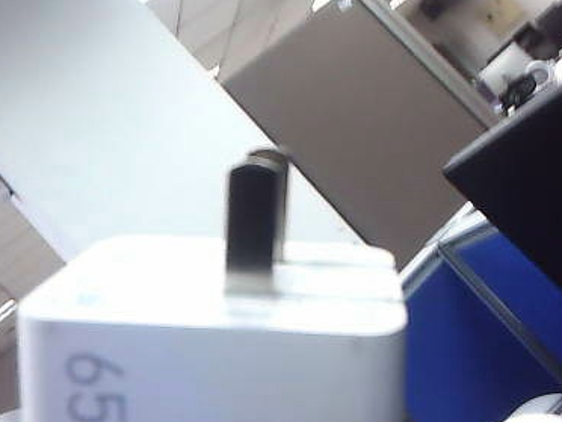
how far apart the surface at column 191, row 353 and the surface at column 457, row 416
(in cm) 75.6 centimeters
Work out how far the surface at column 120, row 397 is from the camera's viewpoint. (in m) 0.082 meters
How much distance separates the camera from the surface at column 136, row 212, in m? 1.877 meters
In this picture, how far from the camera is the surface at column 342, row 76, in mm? 2127 millimeters
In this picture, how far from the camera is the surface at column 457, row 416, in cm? 77.8 centimeters
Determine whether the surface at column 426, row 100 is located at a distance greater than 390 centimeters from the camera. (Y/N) N
